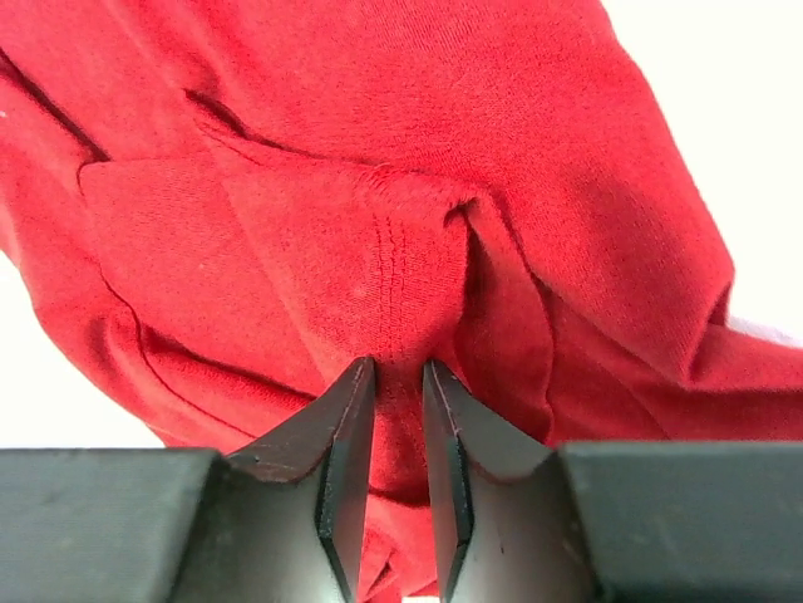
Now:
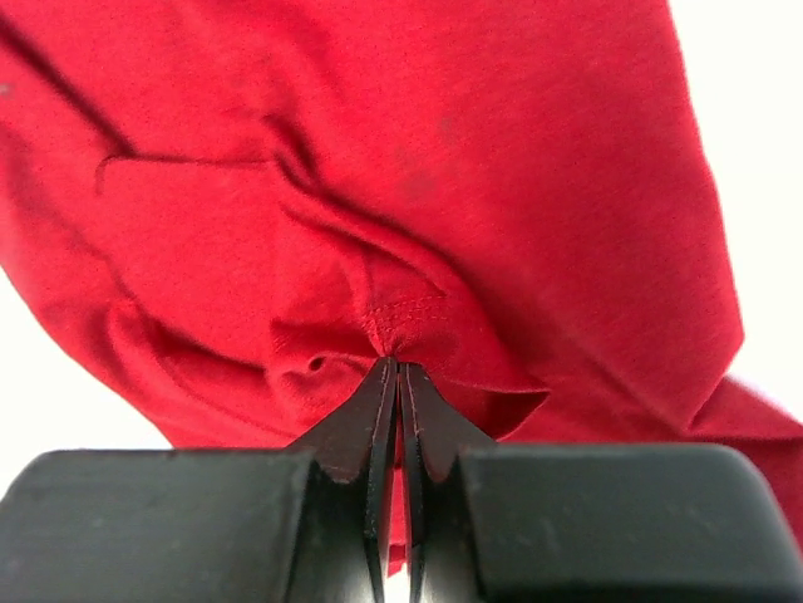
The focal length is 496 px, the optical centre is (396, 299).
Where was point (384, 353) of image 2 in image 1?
moved
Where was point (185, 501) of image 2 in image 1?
on the gripper
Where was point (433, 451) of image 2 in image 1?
on the gripper
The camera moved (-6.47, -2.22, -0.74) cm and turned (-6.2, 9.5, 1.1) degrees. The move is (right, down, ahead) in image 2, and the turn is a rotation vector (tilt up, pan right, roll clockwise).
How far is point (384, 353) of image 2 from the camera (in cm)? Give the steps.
Same point in image 1: it moved, so can't triangulate
Depth by eye ≈ 15.1 cm
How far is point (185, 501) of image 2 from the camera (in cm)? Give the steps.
Same point in image 1: it moves with the camera, so can't triangulate
Depth by eye ≈ 3.2 cm
